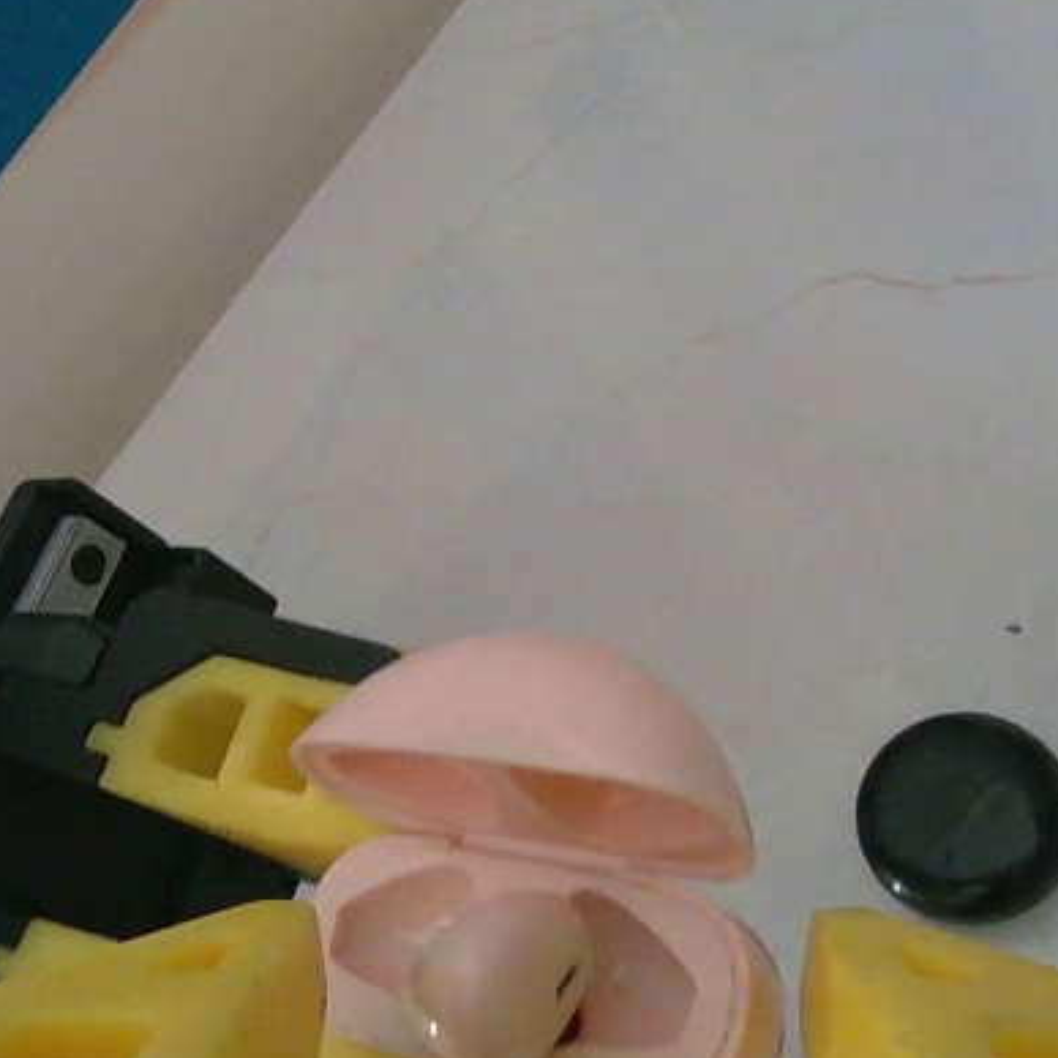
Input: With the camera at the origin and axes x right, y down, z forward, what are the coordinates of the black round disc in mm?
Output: 96, 55, 242
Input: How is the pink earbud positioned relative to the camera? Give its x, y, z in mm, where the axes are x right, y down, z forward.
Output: -4, 35, 89
